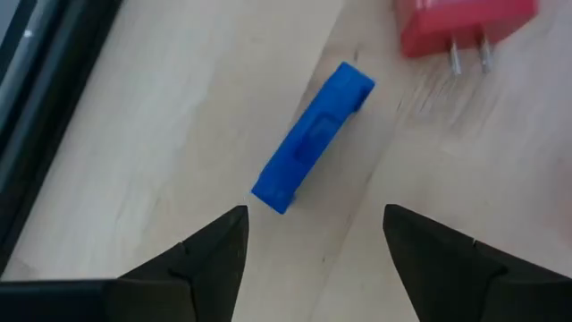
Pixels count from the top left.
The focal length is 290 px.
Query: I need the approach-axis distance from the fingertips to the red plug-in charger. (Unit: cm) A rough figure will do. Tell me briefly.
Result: 3 centimetres more.
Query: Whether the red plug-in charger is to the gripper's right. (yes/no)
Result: Yes.
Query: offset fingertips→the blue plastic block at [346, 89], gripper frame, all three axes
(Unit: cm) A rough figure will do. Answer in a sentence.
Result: The blue plastic block is 1 centimetre to the right, 4 centimetres up and 1 centimetre forward.
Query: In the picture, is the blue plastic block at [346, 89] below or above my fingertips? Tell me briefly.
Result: In the picture, the blue plastic block at [346, 89] is above the fingertips.
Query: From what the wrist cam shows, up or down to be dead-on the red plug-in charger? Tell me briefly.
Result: Up, toward the red plug-in charger.
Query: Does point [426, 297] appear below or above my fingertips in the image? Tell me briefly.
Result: In the image, point [426, 297] is below the fingertips.
